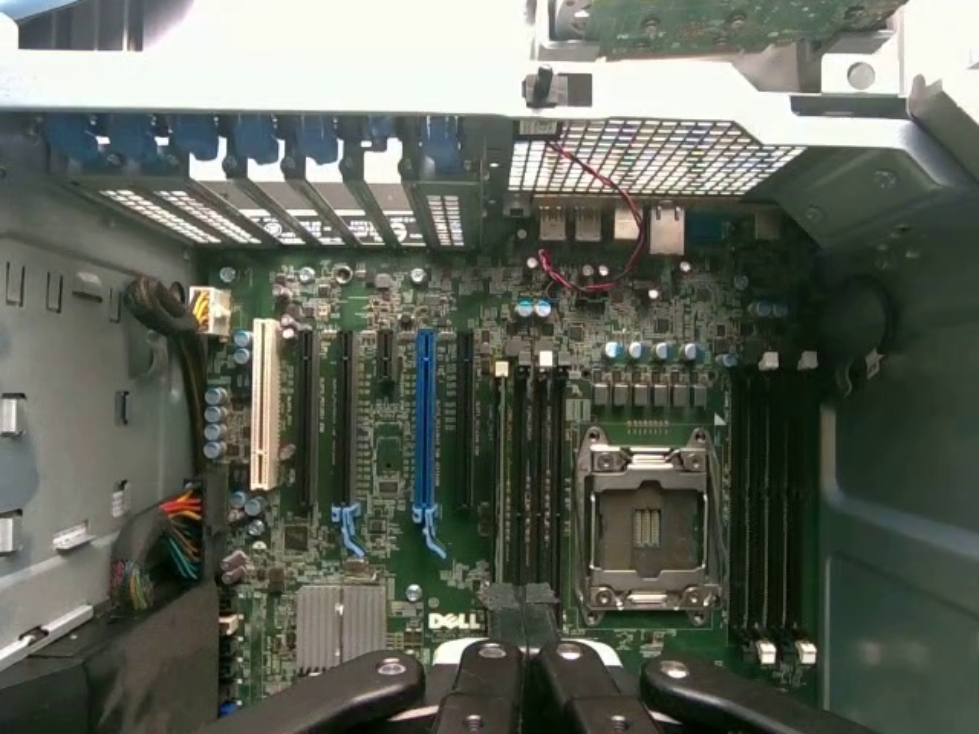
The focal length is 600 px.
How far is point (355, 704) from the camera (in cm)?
7.9
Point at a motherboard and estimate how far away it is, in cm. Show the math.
Pixel: (439, 427)
Endpoints: (222, 466), (790, 456)
Apparent size = sqrt((790 - 222)^2 + (466 - 456)^2) = 568 px
Real size: about 29.9 cm
Depth = focal length * real size / apparent size = 600 * 29.9 / 568 = 31.6 cm
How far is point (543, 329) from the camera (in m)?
0.32
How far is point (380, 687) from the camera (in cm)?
8.3
